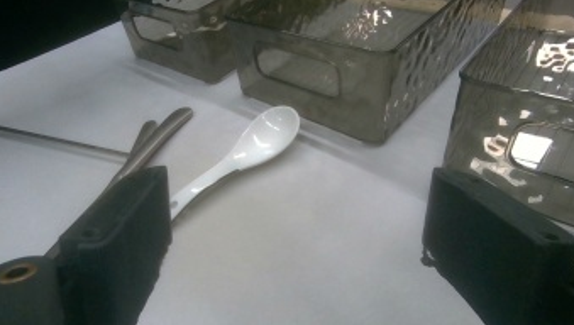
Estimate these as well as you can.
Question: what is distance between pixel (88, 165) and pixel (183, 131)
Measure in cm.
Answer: 8.4 cm

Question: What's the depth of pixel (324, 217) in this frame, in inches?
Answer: 9.4 in

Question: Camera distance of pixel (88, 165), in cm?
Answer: 29.8 cm

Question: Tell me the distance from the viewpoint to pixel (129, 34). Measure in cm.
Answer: 42.3 cm

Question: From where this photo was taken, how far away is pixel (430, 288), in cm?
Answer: 19.8 cm

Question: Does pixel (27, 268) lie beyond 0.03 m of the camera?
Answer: Yes

